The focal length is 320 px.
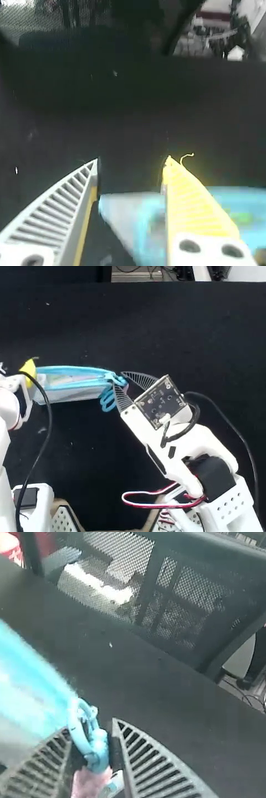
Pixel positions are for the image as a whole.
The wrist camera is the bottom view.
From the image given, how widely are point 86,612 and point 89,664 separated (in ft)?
0.400

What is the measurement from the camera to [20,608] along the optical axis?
19.26 inches

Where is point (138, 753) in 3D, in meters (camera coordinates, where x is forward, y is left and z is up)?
(0.109, -0.002, -0.030)

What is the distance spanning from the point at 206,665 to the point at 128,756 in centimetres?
44.6

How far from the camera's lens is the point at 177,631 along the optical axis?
529 millimetres

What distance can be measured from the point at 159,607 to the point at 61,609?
0.157 meters

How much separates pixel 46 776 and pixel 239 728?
36.4 centimetres

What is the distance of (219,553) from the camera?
16.64 inches

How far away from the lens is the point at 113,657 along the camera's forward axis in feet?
1.504

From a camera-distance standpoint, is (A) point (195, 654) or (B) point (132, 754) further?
(A) point (195, 654)

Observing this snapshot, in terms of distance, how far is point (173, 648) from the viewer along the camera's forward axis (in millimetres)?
553

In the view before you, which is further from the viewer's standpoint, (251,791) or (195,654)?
(195,654)

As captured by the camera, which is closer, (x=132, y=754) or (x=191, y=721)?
(x=132, y=754)

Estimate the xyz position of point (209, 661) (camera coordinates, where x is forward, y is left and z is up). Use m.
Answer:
(0.531, -0.123, 0.005)

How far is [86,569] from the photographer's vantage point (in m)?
0.540

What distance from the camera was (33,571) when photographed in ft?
1.918

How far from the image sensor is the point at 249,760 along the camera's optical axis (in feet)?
1.269

